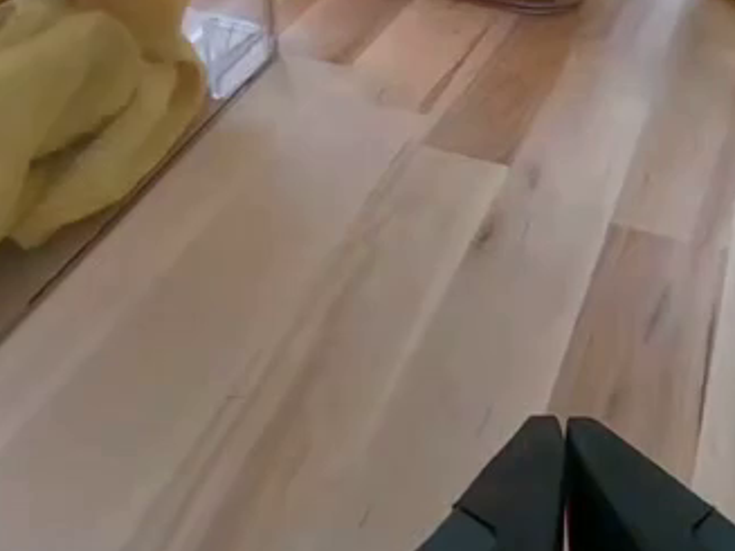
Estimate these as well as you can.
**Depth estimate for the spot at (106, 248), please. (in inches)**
10.4 in

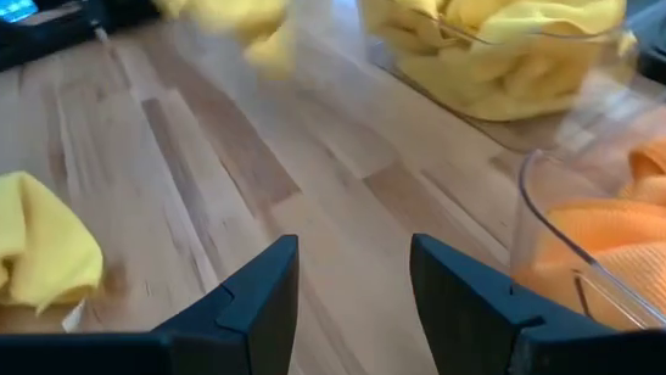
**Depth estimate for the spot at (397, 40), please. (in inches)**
15.0 in

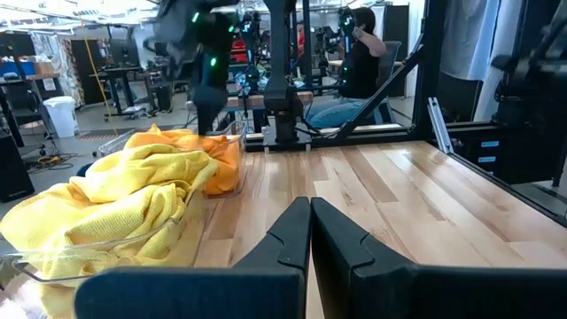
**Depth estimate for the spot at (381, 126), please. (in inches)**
31.9 in

